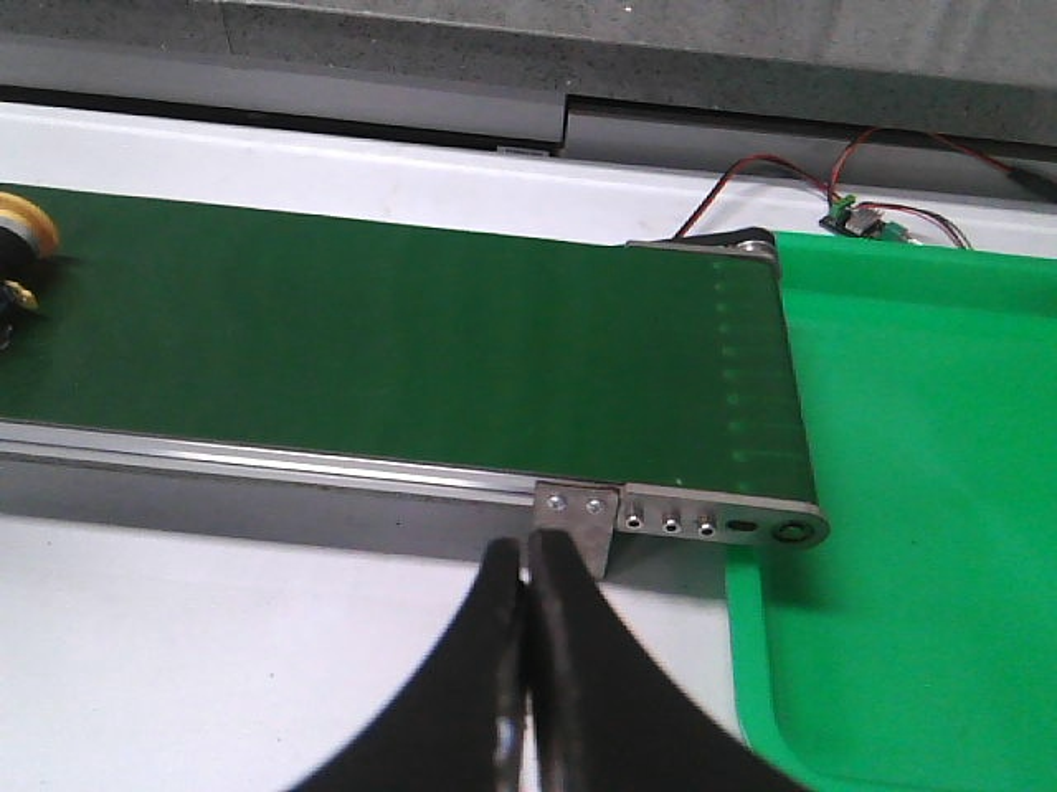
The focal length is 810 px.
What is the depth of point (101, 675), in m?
0.329
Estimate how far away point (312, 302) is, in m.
0.361
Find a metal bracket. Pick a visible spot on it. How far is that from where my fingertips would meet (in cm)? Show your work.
Where the fingertips would meet: pixel (539, 598), depth: about 11.7 cm
Metal bracket: pixel (578, 510), depth: about 31.9 cm
Forward = object depth - fingertip depth = 31.9 - 11.7 = 20.2 cm
Right of the fingertips: about 1.7 cm
Down from the fingertips: about 2.0 cm
Total distance = sqrt(forward^2 + right^2 + down^2) = sqrt(20.2^2 + 1.7^2 + 2.0^2) = 20.4 cm
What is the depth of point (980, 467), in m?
0.388
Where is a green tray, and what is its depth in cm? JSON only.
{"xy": [897, 644], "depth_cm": 33.5}
